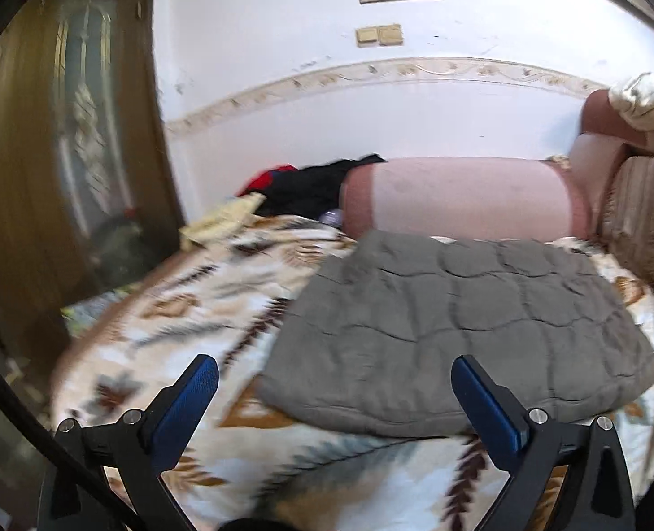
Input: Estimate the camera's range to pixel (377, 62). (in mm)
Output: Approximately 799 millimetres.
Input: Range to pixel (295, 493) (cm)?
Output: 20.4 centimetres, roughly.
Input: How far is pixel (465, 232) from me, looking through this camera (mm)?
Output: Around 685 millimetres.
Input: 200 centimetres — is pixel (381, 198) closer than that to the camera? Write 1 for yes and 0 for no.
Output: 1
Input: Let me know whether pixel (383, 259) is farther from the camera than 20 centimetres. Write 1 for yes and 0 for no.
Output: 1
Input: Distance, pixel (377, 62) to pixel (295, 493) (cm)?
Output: Best guess: 116.2 centimetres.
